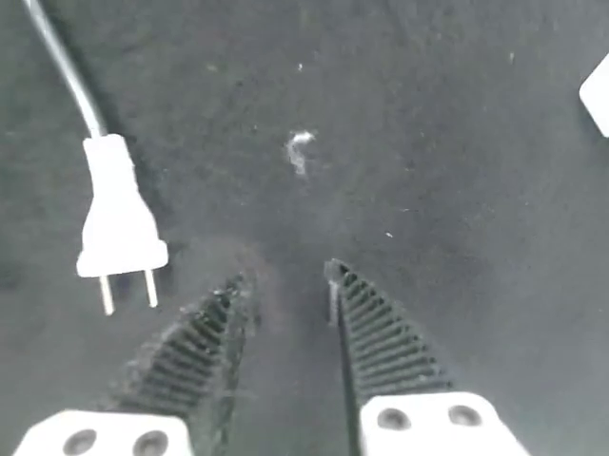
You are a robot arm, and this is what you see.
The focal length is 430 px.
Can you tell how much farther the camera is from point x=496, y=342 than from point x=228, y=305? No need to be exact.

8 cm

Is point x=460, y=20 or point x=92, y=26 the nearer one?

point x=92, y=26

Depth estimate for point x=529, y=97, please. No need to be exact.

16 cm

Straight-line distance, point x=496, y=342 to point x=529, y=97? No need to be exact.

10 cm

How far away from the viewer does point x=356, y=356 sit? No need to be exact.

9 cm

